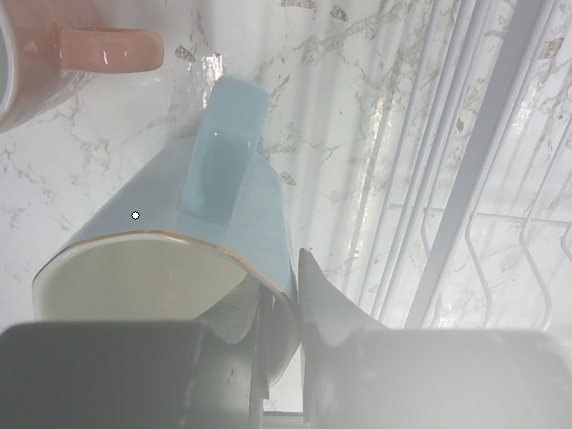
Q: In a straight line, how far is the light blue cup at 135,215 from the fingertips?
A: 0.065 m
